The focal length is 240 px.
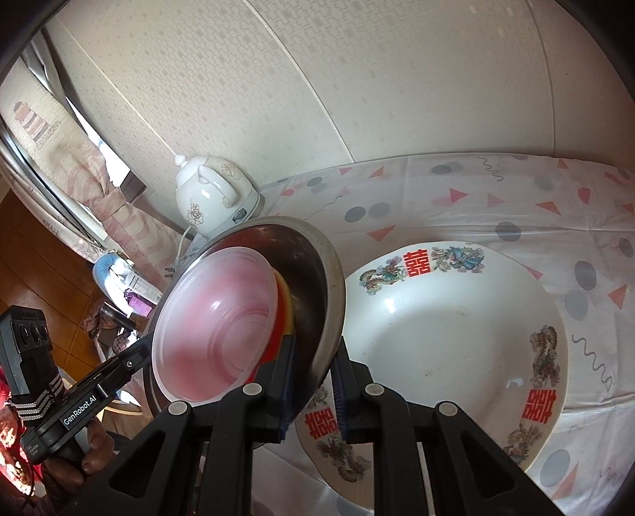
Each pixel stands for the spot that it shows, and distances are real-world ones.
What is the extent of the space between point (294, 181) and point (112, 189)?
0.508 meters

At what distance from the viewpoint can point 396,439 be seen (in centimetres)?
5.3

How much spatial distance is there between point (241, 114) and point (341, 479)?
52.2cm

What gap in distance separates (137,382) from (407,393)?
458 millimetres

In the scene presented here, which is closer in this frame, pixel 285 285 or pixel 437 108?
pixel 285 285

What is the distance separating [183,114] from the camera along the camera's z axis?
377 mm

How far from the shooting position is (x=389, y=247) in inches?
10.13

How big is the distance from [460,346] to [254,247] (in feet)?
0.569

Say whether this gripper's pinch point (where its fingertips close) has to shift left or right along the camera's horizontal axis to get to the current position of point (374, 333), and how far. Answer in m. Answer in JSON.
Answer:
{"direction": "right", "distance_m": 0.049}

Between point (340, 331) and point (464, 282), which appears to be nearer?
point (340, 331)

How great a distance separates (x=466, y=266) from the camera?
0.524 ft

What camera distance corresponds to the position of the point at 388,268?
0.638ft

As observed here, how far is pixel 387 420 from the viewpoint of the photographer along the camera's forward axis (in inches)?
2.42

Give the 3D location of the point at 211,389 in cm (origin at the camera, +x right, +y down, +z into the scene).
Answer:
(-7.1, 8.0, 14.6)

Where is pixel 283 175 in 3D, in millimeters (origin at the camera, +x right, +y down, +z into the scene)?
(-62, -214, 483)

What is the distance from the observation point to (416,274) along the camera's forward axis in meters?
0.183

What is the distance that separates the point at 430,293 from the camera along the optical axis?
0.178 meters

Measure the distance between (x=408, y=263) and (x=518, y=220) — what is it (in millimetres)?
153

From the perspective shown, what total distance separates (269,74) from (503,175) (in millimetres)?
381

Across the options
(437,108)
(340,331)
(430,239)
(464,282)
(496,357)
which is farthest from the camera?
(437,108)

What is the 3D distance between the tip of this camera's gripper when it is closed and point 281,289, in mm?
35

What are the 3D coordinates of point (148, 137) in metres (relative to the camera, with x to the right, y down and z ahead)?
(-0.423, -0.355, 0.441)

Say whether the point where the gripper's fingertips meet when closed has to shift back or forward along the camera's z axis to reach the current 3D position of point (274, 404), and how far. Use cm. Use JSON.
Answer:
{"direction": "back", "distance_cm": 5.7}

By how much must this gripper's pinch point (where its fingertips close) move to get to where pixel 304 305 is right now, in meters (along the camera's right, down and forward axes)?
(-0.007, -0.019, 0.019)

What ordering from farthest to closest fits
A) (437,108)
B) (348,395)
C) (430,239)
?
1. (437,108)
2. (430,239)
3. (348,395)

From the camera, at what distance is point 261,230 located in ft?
0.581

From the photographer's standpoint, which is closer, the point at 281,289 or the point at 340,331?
the point at 340,331
